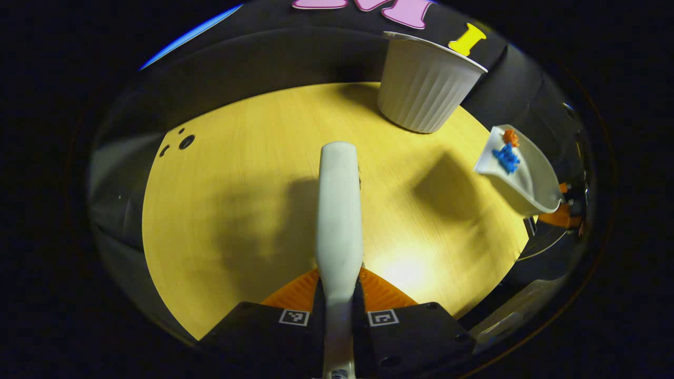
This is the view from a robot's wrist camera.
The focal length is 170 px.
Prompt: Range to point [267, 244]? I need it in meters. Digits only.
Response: 0.188

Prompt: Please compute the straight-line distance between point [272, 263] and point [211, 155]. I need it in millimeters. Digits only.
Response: 241

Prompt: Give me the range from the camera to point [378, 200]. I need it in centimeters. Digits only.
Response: 22.7

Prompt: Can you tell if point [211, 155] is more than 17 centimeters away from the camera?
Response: yes

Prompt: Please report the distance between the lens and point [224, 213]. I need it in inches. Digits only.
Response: 7.9

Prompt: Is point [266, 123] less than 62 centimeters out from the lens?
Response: yes

